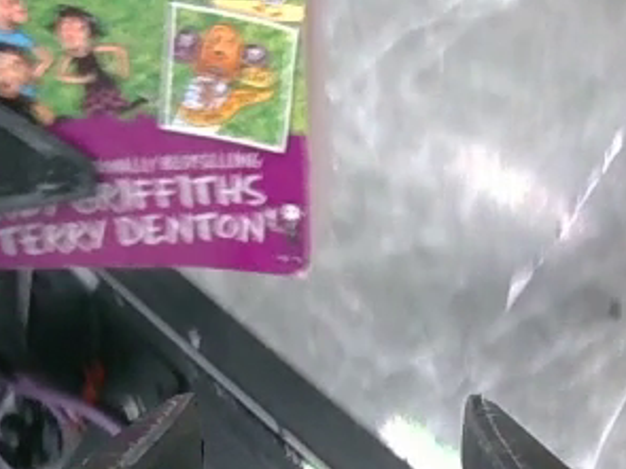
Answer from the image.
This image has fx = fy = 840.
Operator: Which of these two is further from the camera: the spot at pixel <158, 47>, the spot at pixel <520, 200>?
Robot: the spot at pixel <520, 200>
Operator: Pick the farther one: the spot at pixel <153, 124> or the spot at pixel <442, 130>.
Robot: the spot at pixel <442, 130>
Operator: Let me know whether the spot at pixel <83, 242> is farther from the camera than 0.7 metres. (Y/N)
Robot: N
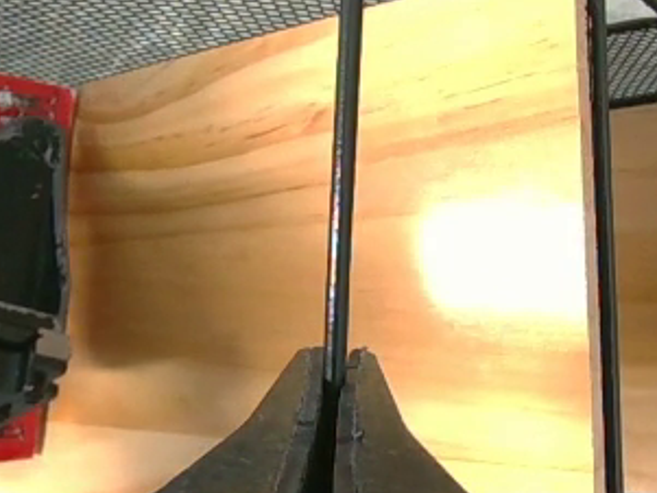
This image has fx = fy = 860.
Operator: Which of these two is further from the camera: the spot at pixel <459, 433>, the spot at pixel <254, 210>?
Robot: the spot at pixel <254, 210>
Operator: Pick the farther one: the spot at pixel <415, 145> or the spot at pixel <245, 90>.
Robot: the spot at pixel <245, 90>
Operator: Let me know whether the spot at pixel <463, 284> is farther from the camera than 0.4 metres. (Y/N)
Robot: N
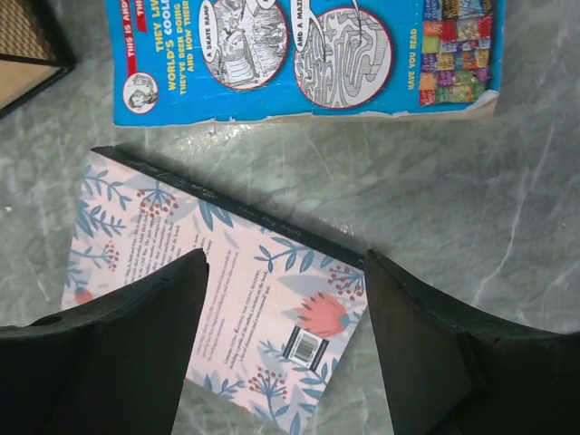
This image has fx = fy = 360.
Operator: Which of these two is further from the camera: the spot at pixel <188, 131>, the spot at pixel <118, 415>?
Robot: the spot at pixel <188, 131>
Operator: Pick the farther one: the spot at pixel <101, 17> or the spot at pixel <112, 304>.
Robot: the spot at pixel <101, 17>
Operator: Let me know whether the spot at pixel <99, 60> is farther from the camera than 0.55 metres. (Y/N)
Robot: N
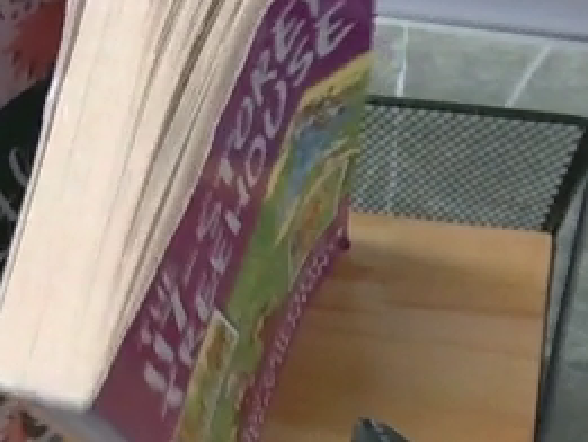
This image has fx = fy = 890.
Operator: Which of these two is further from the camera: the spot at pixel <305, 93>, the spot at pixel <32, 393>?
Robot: the spot at pixel <305, 93>
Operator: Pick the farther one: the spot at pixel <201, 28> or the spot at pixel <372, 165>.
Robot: the spot at pixel <372, 165>
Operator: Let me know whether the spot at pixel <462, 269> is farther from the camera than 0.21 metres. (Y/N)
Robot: Y
